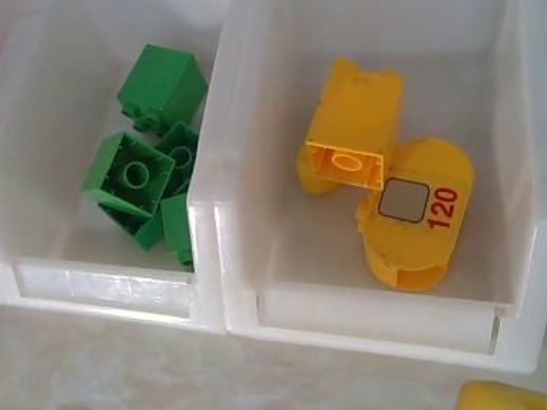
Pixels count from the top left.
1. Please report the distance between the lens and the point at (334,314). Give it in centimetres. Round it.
Roughly 23 centimetres from the viewpoint.
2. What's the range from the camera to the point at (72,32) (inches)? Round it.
Close to 12 inches.
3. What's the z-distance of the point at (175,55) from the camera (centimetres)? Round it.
It's 31 centimetres away.
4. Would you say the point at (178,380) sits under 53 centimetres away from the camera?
Yes
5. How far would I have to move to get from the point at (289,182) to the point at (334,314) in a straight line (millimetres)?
Close to 91 millimetres.
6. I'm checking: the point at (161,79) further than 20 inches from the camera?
No
